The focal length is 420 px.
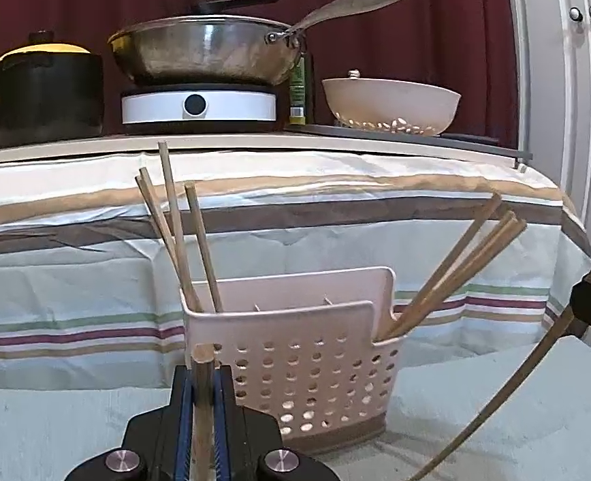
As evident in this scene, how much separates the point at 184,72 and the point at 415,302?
1.427 feet

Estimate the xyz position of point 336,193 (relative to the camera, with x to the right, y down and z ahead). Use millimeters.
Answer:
(50, -56, 500)

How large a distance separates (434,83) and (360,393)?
970mm

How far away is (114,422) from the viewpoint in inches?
13.41

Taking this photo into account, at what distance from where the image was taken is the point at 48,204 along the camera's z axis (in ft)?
1.381

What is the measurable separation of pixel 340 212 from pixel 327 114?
50.4 centimetres

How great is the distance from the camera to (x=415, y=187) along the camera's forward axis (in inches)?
20.65

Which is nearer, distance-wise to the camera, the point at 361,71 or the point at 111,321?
the point at 111,321

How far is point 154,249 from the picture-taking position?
1.514 feet

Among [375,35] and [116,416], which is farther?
[375,35]

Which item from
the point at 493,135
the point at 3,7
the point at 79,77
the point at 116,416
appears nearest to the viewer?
the point at 116,416

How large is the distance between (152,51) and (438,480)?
2.039 ft

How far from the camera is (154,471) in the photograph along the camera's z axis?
7.1 centimetres

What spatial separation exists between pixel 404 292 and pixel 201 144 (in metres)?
0.334

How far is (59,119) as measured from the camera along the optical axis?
56.7cm

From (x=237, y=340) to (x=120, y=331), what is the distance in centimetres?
26.9

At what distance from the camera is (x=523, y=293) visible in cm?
58.9

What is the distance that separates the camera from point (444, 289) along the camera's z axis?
318mm

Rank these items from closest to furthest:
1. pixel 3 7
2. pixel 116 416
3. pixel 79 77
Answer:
pixel 116 416, pixel 79 77, pixel 3 7

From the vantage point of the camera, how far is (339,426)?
341 mm

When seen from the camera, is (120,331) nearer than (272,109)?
Yes

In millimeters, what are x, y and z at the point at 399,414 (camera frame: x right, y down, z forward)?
(112, 171, 394)

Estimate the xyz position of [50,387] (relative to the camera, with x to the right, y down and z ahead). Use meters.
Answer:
(-0.327, 0.199, 0.473)
